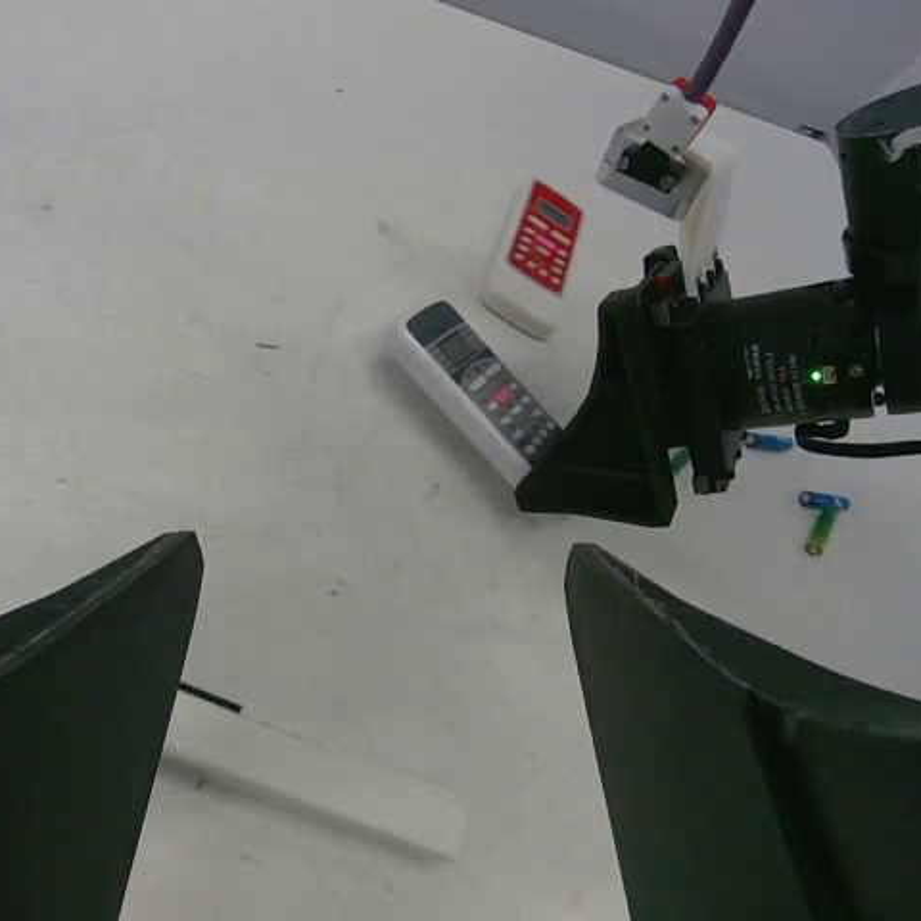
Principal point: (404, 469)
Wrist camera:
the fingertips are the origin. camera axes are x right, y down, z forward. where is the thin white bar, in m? -0.028, 0.100, 0.127
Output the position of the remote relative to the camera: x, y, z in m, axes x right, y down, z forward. 0.036, -0.039, 0.378
